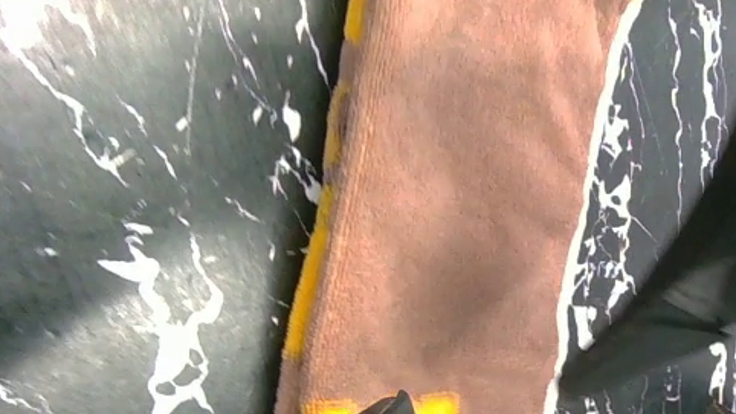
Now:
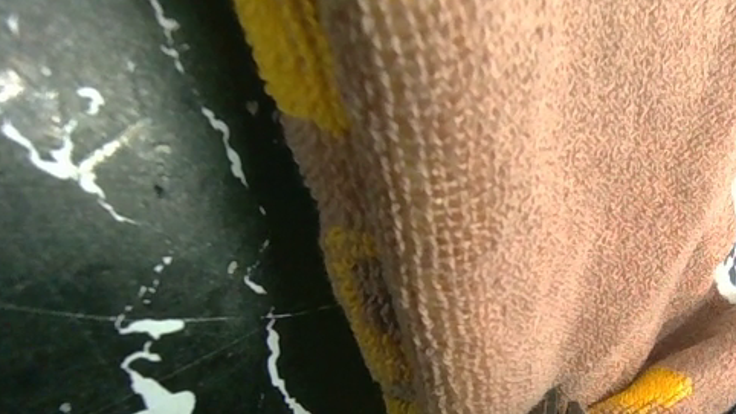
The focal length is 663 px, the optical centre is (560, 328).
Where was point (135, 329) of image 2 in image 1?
[131, 227]
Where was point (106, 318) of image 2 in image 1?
[120, 220]
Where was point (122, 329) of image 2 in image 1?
[127, 226]
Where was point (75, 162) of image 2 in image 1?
[109, 162]
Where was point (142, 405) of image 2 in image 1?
[135, 261]
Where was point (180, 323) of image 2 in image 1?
[151, 229]
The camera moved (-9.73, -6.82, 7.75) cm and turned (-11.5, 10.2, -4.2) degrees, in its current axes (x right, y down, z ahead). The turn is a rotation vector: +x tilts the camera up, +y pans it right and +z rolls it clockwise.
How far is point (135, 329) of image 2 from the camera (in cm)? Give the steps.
Same point in image 1: (131, 227)
Lens distortion: small
With the camera's turn undone = (131, 227) rotated by (11.5, -10.2, 4.2) degrees = (-81, 12)
Shift in y = 12 - 329 = -317 px
Pixels from centre = 12 - 328 = -316 px
Depth = (focal length * move down - pixels from centre * move ahead) / shift = (663 * (-6.82) - (-316) * 7.75) / (-317) = (-4521.66 - (-2449)) / (-317) = -2072.66 / (-317) = 6.5 cm
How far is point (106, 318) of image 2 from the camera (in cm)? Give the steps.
Same point in image 1: (120, 220)
Lens distortion: small
With the camera's turn undone = (120, 220) rotated by (11.5, -10.2, 4.2) degrees = (-98, 1)
Shift in y = 1 - 318 = -317 px
Pixels from centre = 1 - 328 = -327 px
Depth = (focal length * move down - pixels from centre * move ahead) / shift = (663 * (-6.82) - (-327) * 7.75) / (-317) = (-4521.66 - (-2534.25)) / (-317) = -1987.41 / (-317) = 6.3 cm
